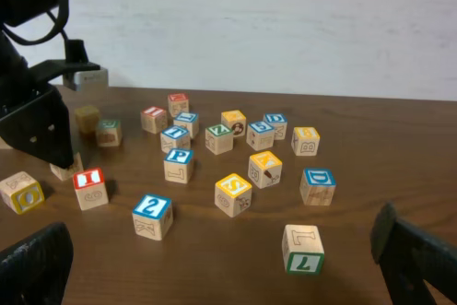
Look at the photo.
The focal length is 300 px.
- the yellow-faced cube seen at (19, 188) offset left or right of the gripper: 0.209 metres to the left
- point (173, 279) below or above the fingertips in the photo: below
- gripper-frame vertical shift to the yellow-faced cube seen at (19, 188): 0.106 metres down
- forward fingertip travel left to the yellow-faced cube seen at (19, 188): 0.187 metres
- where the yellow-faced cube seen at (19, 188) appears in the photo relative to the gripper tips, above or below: above
